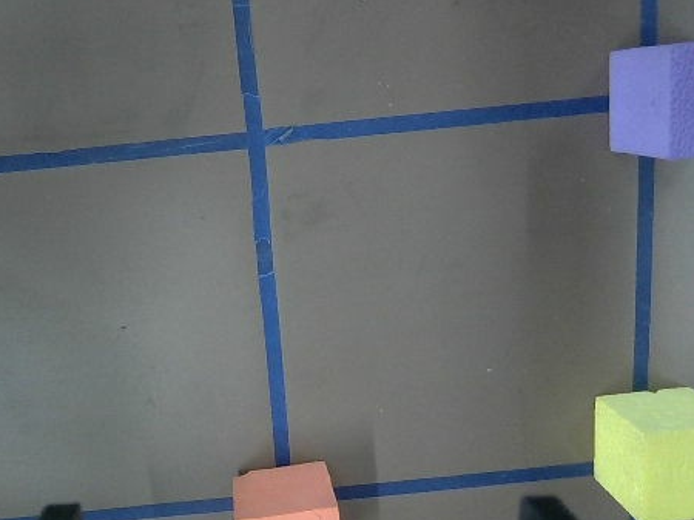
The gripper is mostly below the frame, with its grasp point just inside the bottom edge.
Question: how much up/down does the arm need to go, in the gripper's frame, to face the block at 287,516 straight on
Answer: down by 4.8 inches

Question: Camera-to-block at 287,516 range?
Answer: roughly 16.6 inches

